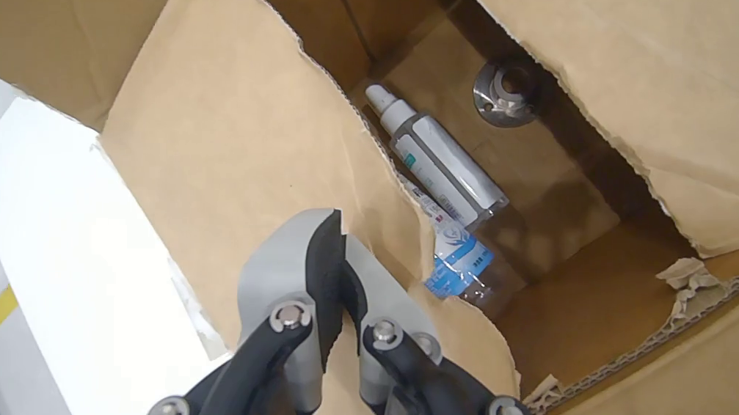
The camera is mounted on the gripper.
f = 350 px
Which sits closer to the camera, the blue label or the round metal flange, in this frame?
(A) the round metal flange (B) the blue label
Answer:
B
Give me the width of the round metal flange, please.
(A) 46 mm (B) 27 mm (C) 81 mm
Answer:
A
